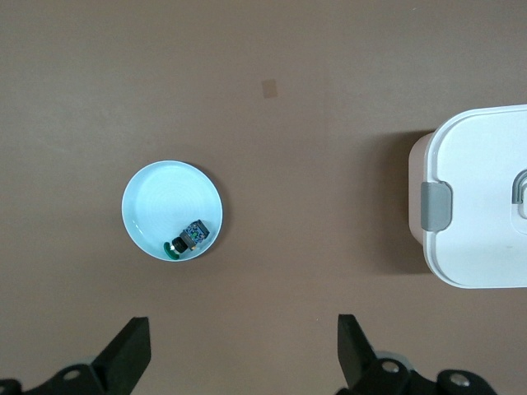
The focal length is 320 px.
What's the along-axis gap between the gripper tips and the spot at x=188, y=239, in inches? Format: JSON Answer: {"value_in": 15.7}
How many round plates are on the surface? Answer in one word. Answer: One
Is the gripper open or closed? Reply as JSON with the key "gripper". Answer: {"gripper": "open"}
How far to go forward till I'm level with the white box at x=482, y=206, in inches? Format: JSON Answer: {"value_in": 9.7}
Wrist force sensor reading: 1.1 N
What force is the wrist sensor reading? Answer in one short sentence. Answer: The wrist force sensor reads 1.1 N.
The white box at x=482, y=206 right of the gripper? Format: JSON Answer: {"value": true}
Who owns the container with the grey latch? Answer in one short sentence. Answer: I can't tell who owns it from the photo.
